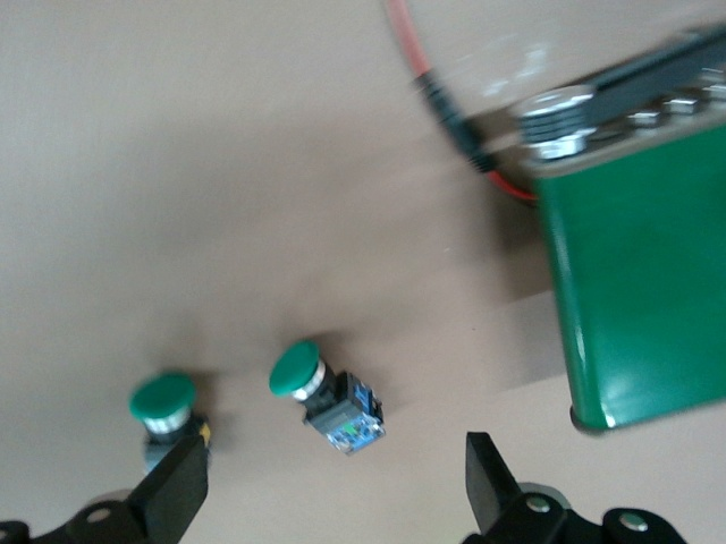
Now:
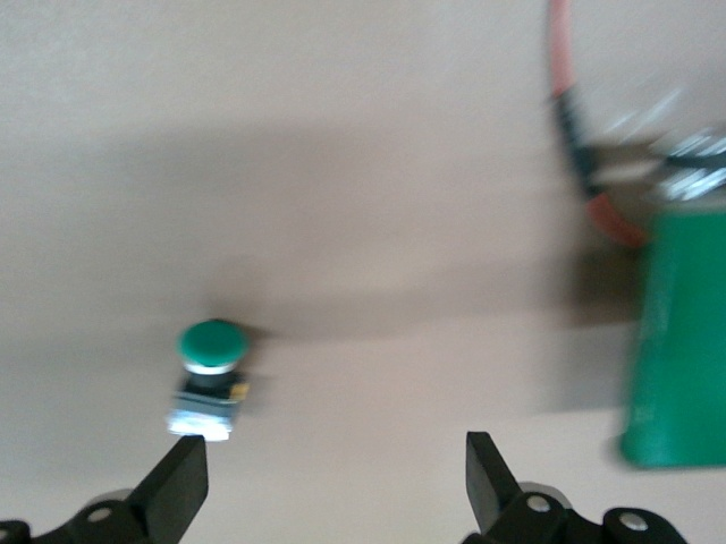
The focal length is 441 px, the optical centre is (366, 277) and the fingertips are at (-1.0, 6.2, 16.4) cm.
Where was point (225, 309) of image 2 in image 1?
[170, 361]
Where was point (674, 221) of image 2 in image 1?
[548, 183]
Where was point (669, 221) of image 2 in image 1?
[544, 184]
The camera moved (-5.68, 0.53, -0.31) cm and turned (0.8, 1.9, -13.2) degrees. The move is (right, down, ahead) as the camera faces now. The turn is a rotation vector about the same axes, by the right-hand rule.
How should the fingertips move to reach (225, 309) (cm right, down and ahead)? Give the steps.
In image 1: (170, 361)
Lens distortion: small
Corrected for the turn = (170, 361) rotated by (-0.8, -1.9, 13.2) degrees = (137, 319)
Parallax in x = 137 - 225 = -88 px
Pixels from centre = 137 - 366 = -229 px
Depth = (focal length × move right - pixels from centre × move ahead) / parallax = (441 × (-5.68) - (-229) × (-0.31)) / (-88) = (-2504.88 - 70.99) / (-88) = -2575.87 / (-88) = 29.3 cm
Right of the camera = (x - centre x) × depth / focal length = (225 - 366) × 29.3 / 441 = -9.4 cm
Down from the camera = (y - centre y) × depth / focal length = (309 - 277) × 29.3 / 441 = 2.1 cm
From the fingertips = (right, down, depth) - fingertips = (-9.4, 2.1, 29.3) - (-1.0, 6.2, 16.4) = (-8.4, -4.1, 12.9) cm
Between the fingers? no
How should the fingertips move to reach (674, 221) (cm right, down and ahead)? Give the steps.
In image 1: (548, 183)
Lens distortion: small
Corrected for the turn = (548, 183) rotated by (-0.8, -1.9, 13.2) degrees = (546, 232)
Parallax in x = 546 - 674 = -128 px
Pixels from centre = 546 - 366 = 180 px
Depth = (focal length × move right - pixels from centre × move ahead) / parallax = (441 × (-5.68) - 180 × (-0.31)) / (-128) = (-2504.88 - (-55.8)) / (-128) = -2449.08 / (-128) = 19.1 cm
Right of the camera ≈ 13.5 cm
Down from the camera ≈ -2.4 cm
From the fingertips = (right, down, depth) - fingertips = (13.5, -2.4, 19.1) - (-1.0, 6.2, 16.4) = (14.5, -8.6, 2.7) cm
Between the fingers? no
